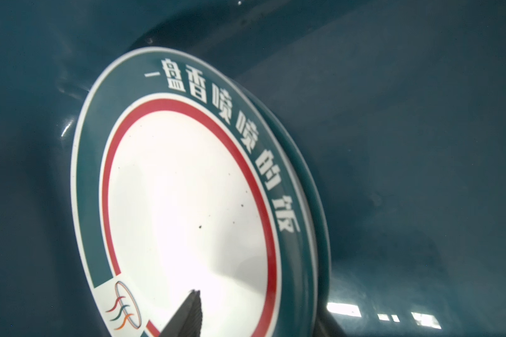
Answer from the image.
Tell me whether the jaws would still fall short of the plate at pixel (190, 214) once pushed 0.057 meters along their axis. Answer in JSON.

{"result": false}

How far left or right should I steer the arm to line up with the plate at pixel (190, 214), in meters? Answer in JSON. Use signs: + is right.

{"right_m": -0.036}

